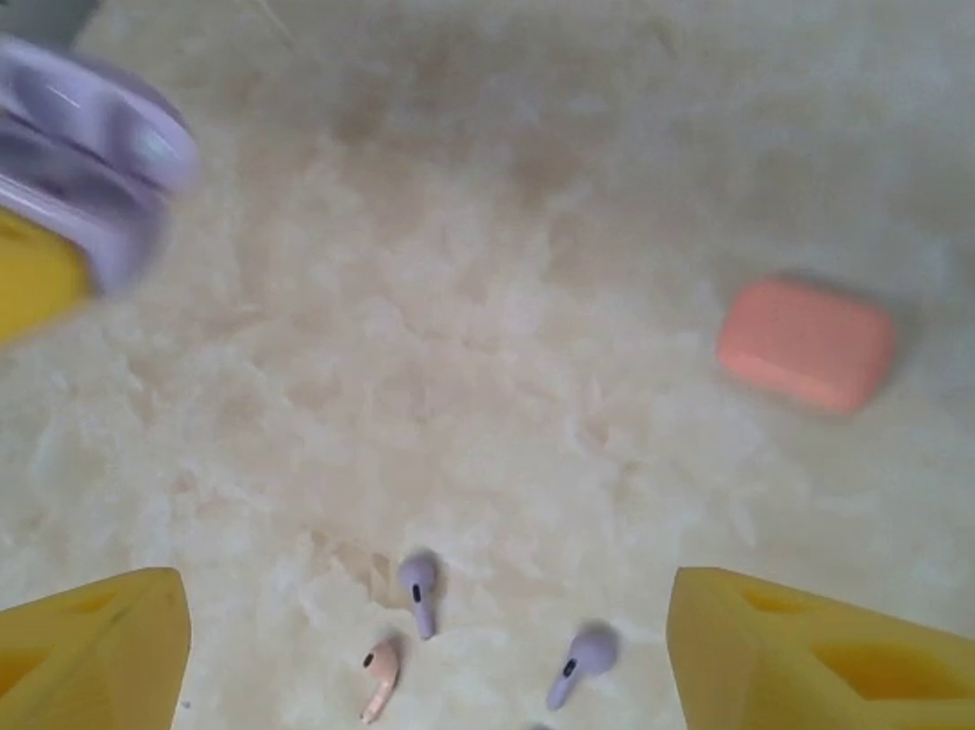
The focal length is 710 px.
Q: Someone behind the camera is looking at the purple earbud at [417, 571]. Which way should they turn their head to see the lid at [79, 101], left or right?
A: Left
Q: If the purple earbud at [417, 571] were nudged slightly to the right in the image, would the gap between it and the lid in the photo shrink?
A: No
Q: If the photo were a map with north at the top, would the lid be north of the purple earbud at [417, 571]?
A: Yes
Q: Using screen coordinates where y increases downward, is the dy needed to move a cursor from the purple earbud at [417, 571] to the lid negative or positive?
A: Negative
